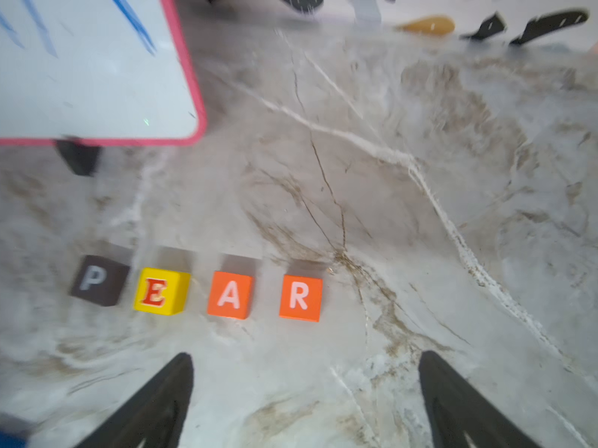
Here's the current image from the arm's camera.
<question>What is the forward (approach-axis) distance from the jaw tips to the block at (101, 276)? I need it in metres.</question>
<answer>0.089 metres</answer>
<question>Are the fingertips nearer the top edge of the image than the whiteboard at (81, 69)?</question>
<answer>No</answer>
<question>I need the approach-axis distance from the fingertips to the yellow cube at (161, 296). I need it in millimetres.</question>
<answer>78 millimetres</answer>
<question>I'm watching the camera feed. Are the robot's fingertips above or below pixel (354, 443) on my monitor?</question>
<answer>Above</answer>
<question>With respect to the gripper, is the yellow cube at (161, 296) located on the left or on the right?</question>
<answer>Left</answer>
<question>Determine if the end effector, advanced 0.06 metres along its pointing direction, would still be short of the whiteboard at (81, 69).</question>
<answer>Yes</answer>
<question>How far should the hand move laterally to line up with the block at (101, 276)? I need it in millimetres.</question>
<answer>Left by 156 millimetres</answer>
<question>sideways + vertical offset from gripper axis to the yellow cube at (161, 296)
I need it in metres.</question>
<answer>Left by 0.107 metres / down by 0.038 metres</answer>
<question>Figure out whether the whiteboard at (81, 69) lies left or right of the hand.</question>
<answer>Left</answer>
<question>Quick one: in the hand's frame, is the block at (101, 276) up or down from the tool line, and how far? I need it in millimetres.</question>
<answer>Down by 31 millimetres</answer>
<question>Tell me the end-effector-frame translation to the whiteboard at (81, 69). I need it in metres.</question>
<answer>Left by 0.150 metres / up by 0.098 metres / forward by 0.127 metres</answer>
